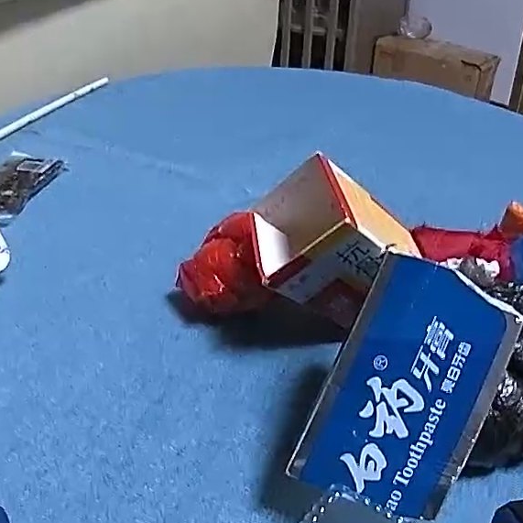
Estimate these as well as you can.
- As the image shows it, is the white straw at (102, 81) left or right of the blue toothpaste box at (408, 395)?
- Left
- Toward the blue toothpaste box at (408, 395): does the white straw at (102, 81) go closer to the camera or farther from the camera?
- Closer
- Vertical direction only, in the image: which way is the blue toothpaste box at (408, 395) from the white straw at (102, 81), up or down?
- Down
